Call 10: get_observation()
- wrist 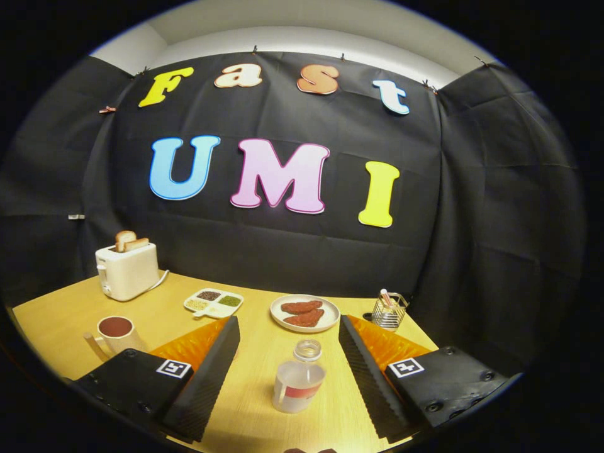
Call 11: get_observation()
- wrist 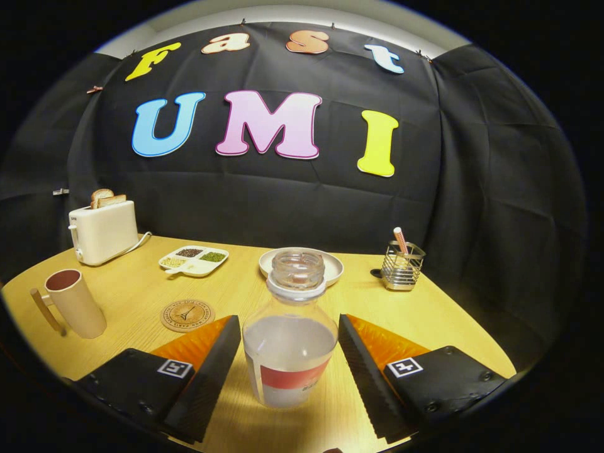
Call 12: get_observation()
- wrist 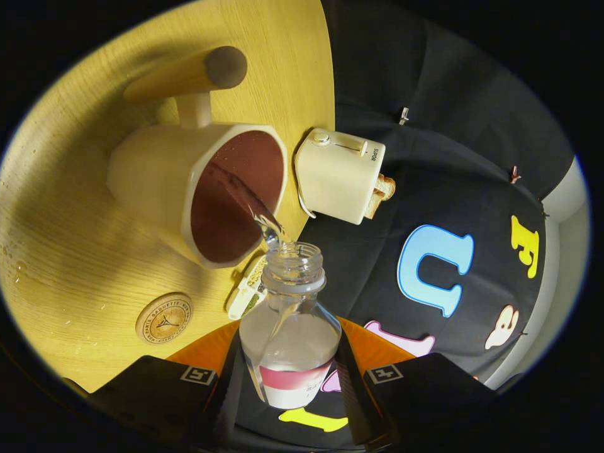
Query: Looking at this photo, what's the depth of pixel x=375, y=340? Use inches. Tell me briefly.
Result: The depth is 3.8in.
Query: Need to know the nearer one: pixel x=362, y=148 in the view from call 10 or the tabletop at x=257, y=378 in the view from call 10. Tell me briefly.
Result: the tabletop at x=257, y=378 in the view from call 10
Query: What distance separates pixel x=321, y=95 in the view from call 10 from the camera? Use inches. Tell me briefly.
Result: It's 28.7in away.
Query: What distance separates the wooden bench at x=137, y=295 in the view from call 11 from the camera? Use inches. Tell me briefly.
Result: The camera is 10.7in from the wooden bench at x=137, y=295 in the view from call 11.
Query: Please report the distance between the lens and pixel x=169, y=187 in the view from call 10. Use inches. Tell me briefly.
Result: Pixel x=169, y=187 in the view from call 10 sits about 27.7in away.
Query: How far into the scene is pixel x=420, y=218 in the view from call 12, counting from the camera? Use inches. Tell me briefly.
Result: The camera is 25.6in from pixel x=420, y=218 in the view from call 12.
